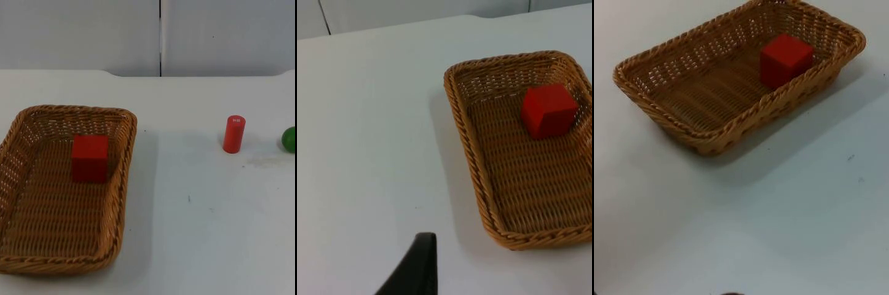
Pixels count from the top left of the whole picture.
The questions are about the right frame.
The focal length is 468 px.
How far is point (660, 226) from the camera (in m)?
0.502
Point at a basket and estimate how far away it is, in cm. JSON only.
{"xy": [659, 108], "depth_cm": 53.4}
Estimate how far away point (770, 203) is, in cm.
51.6
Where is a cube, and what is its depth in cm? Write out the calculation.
Pixel: (785, 58)
Edges: (760, 74), (808, 44)
Apparent span = sqrt((808 - 760)^2 + (74 - 44)^2) = 57 px
Real span: about 7.2 cm
Distance from the camera = focal length * real span / apparent span = 468 * 7.2 / 57 = 59.1 cm
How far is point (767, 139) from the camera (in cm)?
58.6
